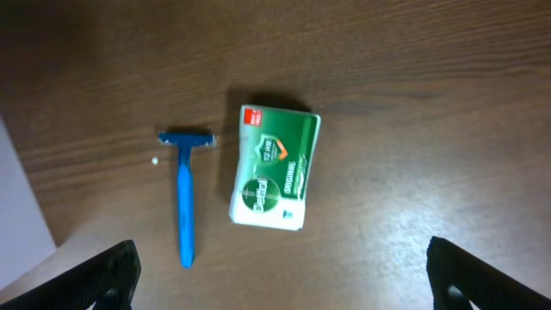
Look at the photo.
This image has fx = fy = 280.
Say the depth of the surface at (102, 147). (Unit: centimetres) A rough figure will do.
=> It's 22 centimetres away.
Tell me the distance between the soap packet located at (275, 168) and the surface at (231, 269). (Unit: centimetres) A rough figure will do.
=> 11 centimetres or so.
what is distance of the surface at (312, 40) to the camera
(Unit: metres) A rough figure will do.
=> 0.21 metres.
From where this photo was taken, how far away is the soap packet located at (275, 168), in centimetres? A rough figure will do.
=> It's roughly 20 centimetres from the lens.
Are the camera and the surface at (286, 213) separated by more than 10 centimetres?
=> yes
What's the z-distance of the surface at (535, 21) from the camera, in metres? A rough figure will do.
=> Looks like 0.21 metres.
